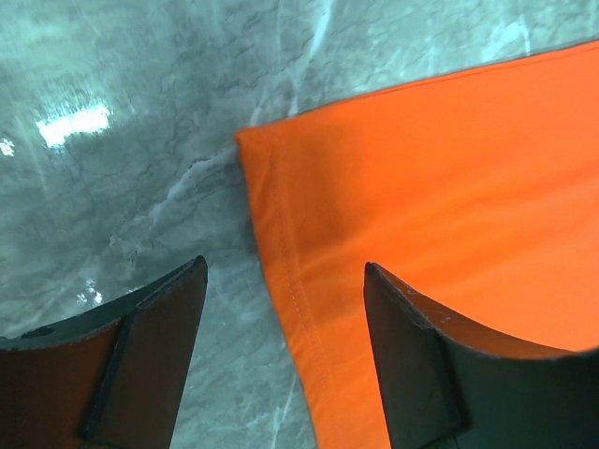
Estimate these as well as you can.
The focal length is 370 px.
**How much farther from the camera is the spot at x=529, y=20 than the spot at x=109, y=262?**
4 cm.

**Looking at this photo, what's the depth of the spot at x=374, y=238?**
It's about 19 cm away.

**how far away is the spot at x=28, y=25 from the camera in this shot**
Maybe 11 cm.

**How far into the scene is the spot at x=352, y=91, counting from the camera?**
Close to 16 cm.

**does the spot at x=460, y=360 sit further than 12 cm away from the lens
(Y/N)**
N

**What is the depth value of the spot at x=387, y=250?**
I'd estimate 19 cm.

